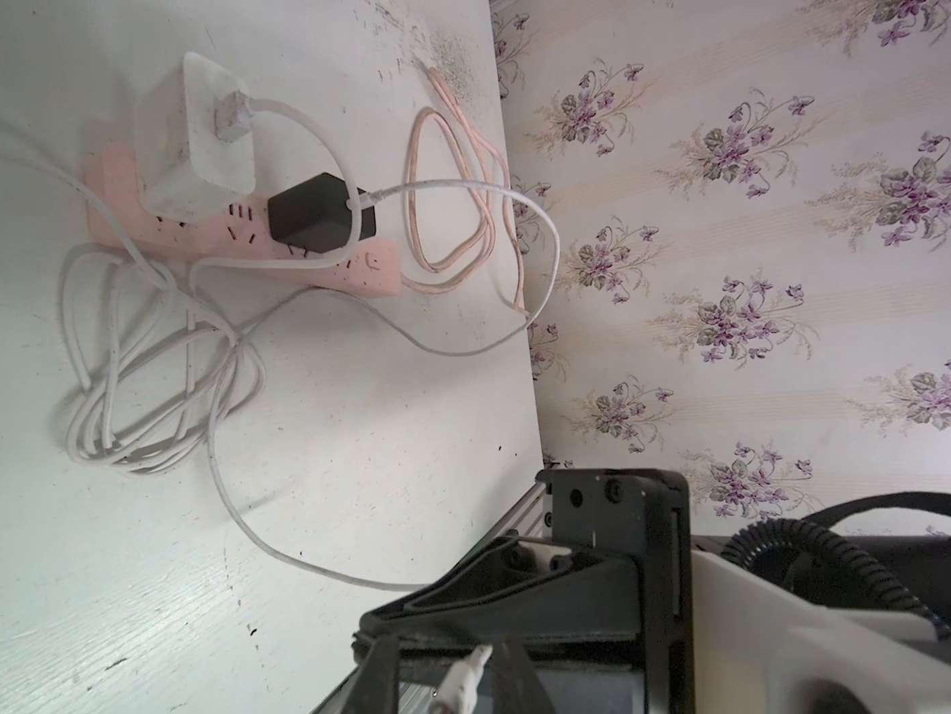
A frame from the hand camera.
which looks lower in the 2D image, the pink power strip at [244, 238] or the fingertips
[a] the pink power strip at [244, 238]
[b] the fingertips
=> [b]
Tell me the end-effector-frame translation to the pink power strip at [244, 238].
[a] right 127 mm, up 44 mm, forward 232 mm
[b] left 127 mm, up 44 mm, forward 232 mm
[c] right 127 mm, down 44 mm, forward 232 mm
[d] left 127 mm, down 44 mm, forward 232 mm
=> [b]
